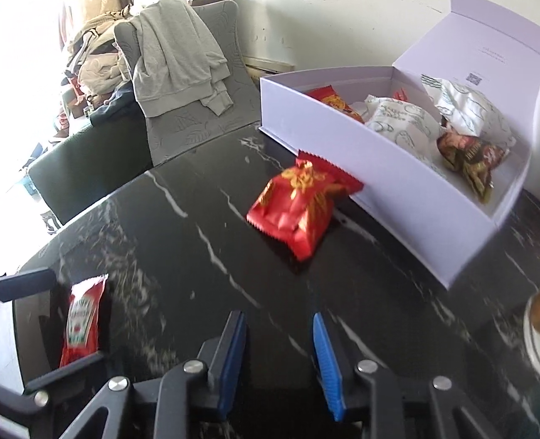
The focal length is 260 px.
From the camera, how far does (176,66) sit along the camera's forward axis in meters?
0.66

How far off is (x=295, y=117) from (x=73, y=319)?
0.721 feet

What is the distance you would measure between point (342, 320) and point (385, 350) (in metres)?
0.03

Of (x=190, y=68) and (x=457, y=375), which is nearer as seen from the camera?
(x=457, y=375)

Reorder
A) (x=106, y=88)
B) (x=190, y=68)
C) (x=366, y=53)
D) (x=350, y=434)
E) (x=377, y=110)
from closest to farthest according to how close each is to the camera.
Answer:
(x=350, y=434) < (x=377, y=110) < (x=366, y=53) < (x=190, y=68) < (x=106, y=88)

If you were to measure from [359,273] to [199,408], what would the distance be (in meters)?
0.12

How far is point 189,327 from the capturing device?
125mm

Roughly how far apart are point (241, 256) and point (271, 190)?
0.04m

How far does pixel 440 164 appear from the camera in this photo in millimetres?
209

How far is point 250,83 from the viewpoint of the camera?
84.9 cm

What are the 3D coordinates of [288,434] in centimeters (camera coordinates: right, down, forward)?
(0.8, 9.8, 8.6)

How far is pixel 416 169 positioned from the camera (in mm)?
123

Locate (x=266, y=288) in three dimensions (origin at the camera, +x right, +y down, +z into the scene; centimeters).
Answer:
(-0.2, 3.9, 14.0)

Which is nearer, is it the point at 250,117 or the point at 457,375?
the point at 457,375

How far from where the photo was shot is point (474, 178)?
174mm

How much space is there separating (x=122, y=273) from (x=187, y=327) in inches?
2.55

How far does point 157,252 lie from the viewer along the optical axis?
0.16 meters

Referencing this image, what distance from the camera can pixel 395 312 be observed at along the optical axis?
4.92 inches

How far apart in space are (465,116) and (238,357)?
259 millimetres

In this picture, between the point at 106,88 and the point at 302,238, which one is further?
the point at 106,88

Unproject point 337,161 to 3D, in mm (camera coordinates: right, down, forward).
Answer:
(49, -44, 182)

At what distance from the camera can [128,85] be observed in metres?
0.70

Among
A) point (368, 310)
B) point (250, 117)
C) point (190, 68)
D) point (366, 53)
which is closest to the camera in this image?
point (368, 310)
